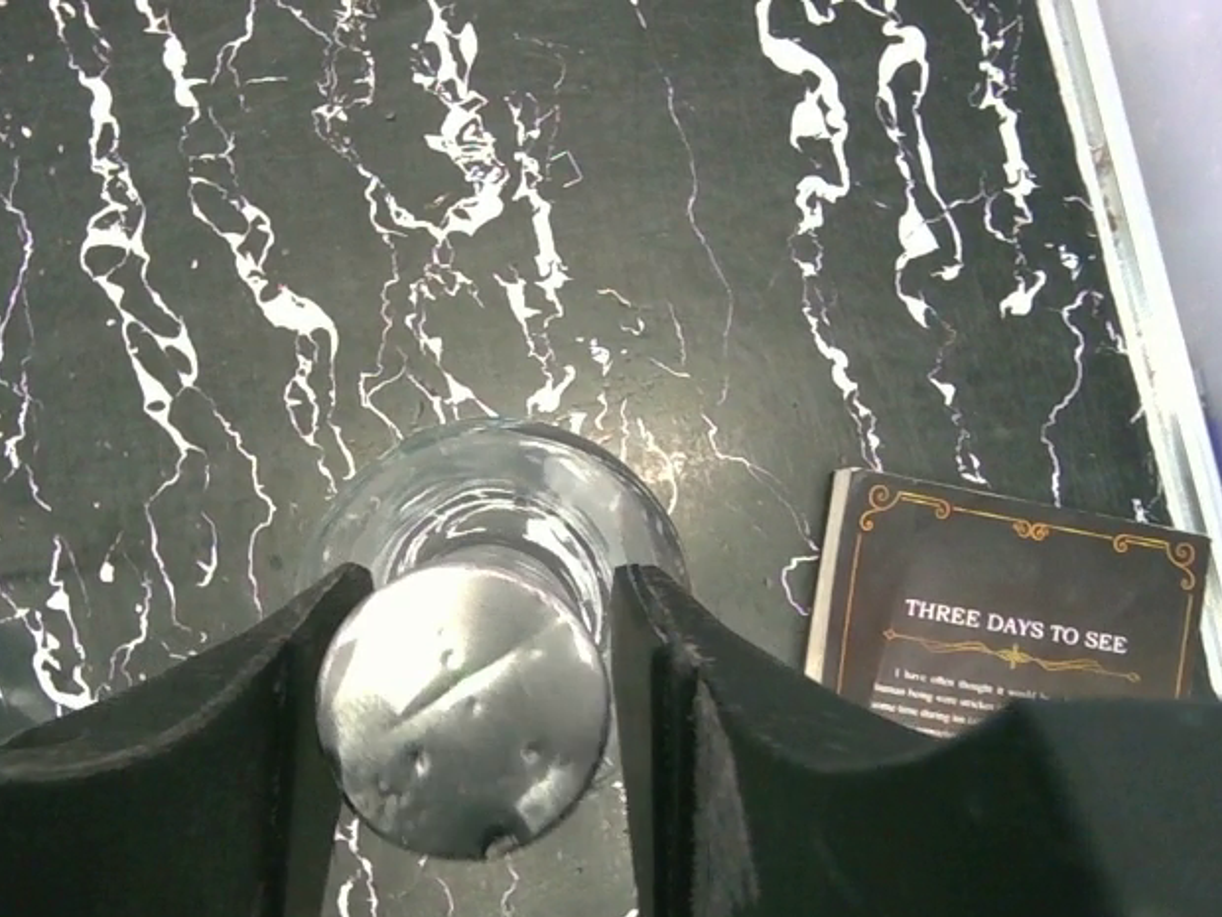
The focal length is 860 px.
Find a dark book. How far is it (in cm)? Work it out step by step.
Location: (998, 600)
Edge pixels: (816, 586), (1202, 658)
Size in the image = √((1202 - 816)² + (658 - 586)²) = 393 px
Real size ≈ 15.0 cm
Distance = focal length × real size / size in the image = 860 × 15.0 / 393 = 32.8 cm
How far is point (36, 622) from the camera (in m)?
0.32
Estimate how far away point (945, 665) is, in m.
0.31
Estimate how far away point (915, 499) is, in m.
0.32
